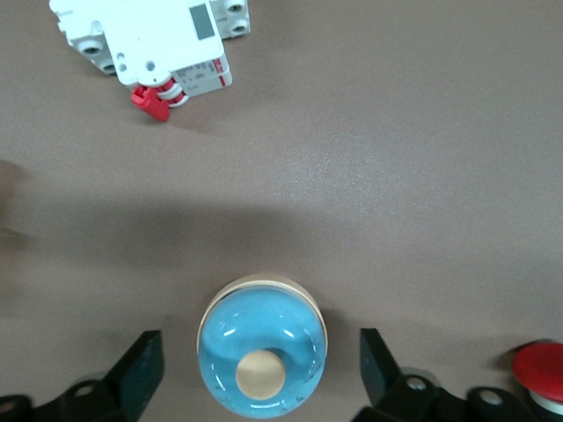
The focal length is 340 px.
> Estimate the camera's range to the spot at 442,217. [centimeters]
17.7
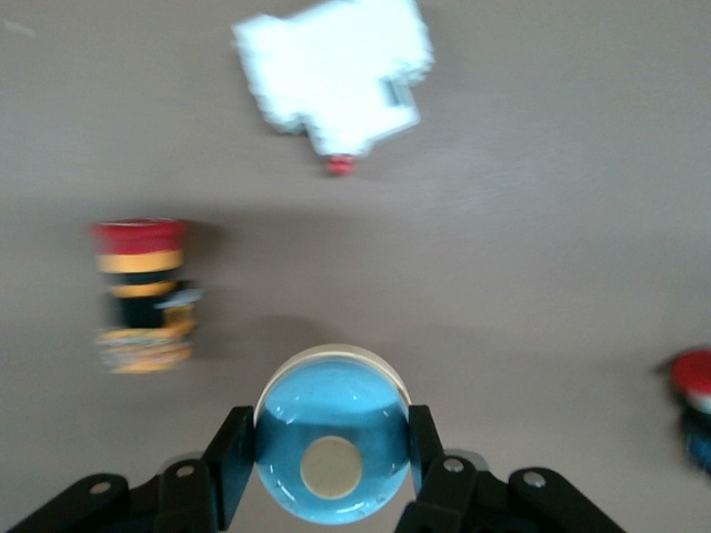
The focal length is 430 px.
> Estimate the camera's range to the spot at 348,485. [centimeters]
13.6
